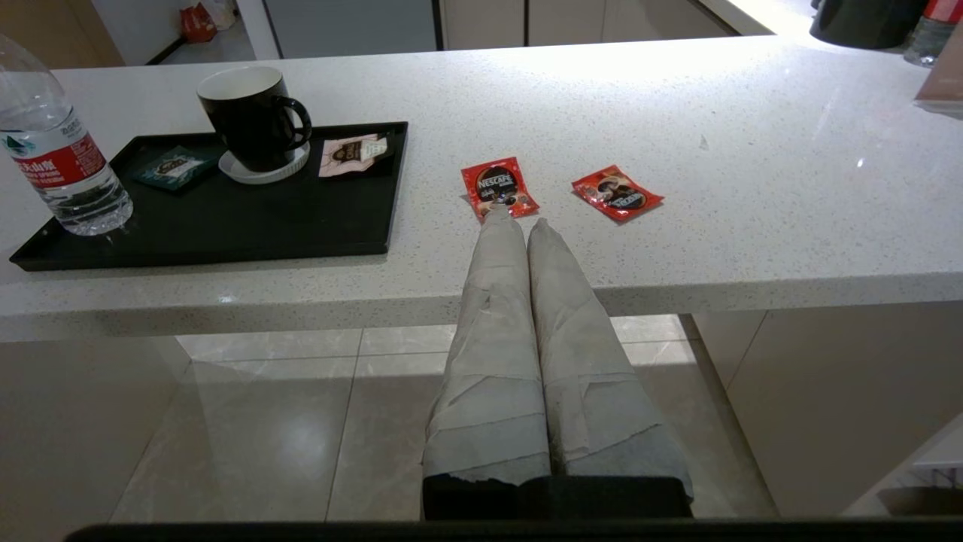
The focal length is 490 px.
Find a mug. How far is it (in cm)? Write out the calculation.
Location: (249, 106)
Endpoints: (221, 138), (286, 93)
Size in the image = √((286 - 221)² + (138 - 93)²) = 79 px
True size ≈ 8.8 cm
Distance from the camera = focal length · true size / size in the image = 490 · 8.8 / 79 = 54.6 cm
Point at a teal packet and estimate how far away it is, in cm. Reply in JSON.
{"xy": [182, 164], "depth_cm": 58.0}
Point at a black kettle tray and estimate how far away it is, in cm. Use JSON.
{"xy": [309, 215], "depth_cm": 51.0}
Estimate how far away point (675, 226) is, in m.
0.48
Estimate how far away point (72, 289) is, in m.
0.44
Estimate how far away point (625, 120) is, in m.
0.64
